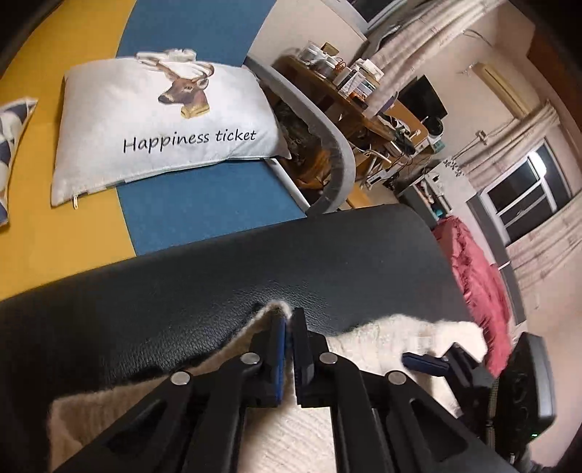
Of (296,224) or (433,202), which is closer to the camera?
(296,224)

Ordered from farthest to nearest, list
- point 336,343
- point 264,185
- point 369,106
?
point 369,106
point 264,185
point 336,343

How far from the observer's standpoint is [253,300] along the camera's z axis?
0.128 meters

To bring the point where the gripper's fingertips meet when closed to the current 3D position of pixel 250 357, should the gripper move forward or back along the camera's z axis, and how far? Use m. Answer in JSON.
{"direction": "back", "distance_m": 0.054}

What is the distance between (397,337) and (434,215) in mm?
2454

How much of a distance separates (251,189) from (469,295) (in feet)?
3.038

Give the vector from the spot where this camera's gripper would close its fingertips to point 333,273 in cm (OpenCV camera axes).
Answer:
(3.8, -1.9, 4.6)

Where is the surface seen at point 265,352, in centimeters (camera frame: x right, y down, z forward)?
(-0.8, 3.9, 8.3)

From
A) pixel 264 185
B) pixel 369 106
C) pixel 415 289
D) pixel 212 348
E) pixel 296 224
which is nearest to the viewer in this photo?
pixel 212 348

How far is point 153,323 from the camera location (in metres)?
0.092

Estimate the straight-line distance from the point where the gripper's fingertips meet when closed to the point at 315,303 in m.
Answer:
0.026

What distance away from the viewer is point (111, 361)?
0.071 meters

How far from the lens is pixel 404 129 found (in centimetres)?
126.4

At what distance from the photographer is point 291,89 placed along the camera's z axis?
1.431 ft

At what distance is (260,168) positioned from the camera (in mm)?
511

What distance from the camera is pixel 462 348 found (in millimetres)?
171

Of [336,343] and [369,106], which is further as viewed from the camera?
[369,106]

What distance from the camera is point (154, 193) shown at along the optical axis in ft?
1.052

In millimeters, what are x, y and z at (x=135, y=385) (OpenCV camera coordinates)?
(-68, 59, 70)

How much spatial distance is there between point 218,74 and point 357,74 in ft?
2.237

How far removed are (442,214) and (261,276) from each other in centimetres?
263.4

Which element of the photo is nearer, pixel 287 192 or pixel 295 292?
pixel 295 292

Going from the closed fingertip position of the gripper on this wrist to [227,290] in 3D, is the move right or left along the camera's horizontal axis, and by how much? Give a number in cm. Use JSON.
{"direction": "left", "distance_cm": 3.3}

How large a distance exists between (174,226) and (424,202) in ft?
8.165

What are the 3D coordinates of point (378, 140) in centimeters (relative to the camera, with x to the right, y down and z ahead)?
(50.6, -62.4, 105.0)

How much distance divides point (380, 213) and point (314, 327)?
256 mm

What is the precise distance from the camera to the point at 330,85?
0.719 m
